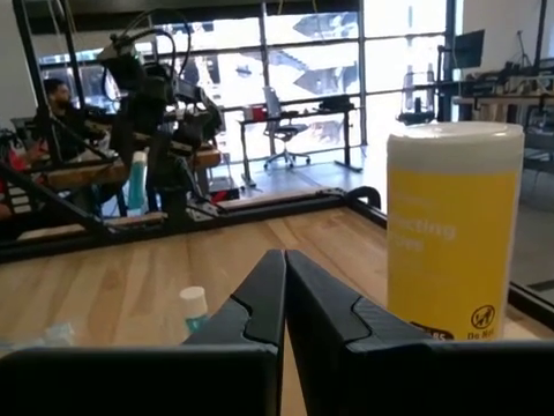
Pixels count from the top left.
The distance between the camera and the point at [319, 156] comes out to 4.6 m.
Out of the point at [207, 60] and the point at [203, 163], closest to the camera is the point at [203, 163].
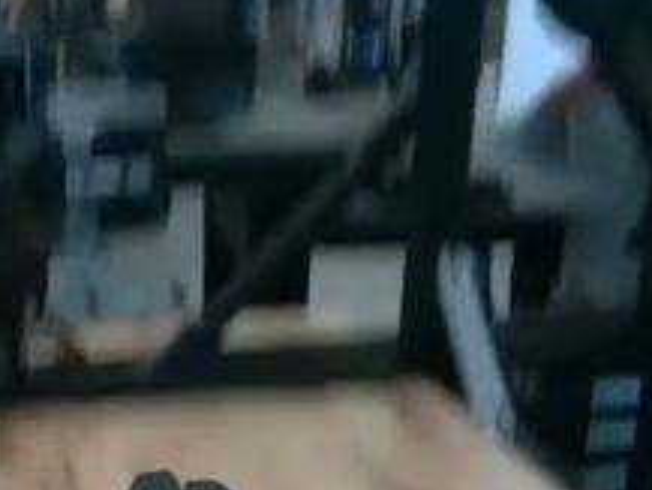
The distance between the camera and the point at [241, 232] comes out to 0.9 m.
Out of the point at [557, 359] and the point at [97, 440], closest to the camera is the point at [97, 440].
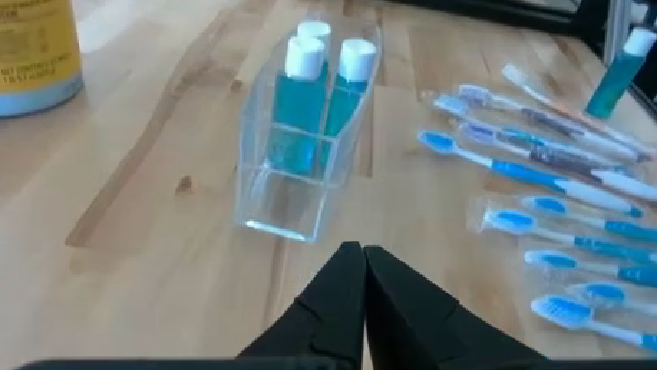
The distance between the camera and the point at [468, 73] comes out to 0.6 m.
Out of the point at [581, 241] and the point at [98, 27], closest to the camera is the point at [581, 241].
